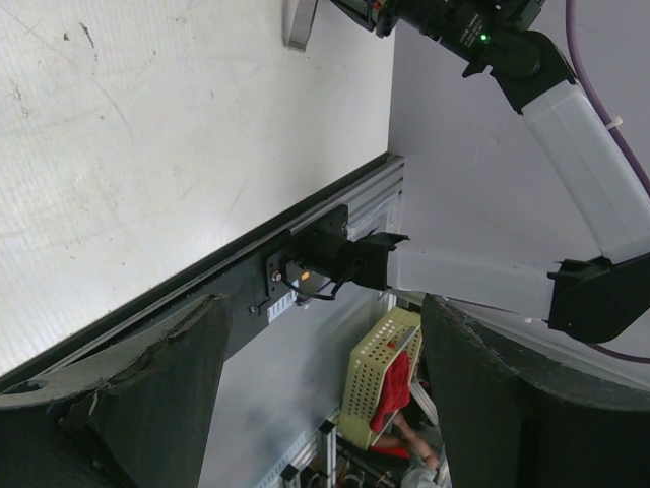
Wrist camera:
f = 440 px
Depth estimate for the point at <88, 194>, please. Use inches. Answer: I'd say 14.2 inches.
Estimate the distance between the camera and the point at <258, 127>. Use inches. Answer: Looks like 19.6 inches.
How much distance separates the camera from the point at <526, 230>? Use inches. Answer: Maybe 30.7 inches.
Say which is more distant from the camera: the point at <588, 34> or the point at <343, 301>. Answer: The point at <343, 301> sits farther back.
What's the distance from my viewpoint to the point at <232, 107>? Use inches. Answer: 18.0 inches from the camera.
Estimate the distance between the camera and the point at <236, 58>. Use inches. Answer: Around 17.4 inches.
